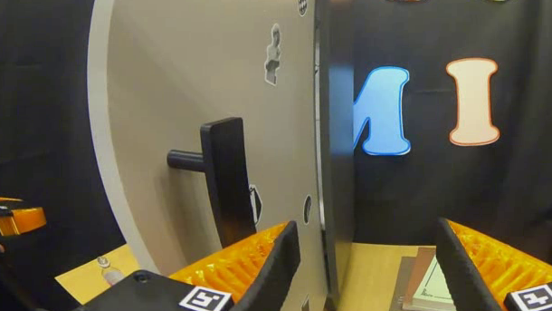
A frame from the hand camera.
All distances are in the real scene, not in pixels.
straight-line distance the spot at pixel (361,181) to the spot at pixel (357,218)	15.7 centimeters.
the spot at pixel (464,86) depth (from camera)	71.0 centimeters.
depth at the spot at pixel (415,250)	79.3 centimeters.
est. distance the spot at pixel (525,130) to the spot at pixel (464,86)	25.8 centimeters.
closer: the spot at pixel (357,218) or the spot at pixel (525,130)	The spot at pixel (525,130).
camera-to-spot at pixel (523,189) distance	65.7 centimeters.
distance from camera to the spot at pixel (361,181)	90.3 centimeters.
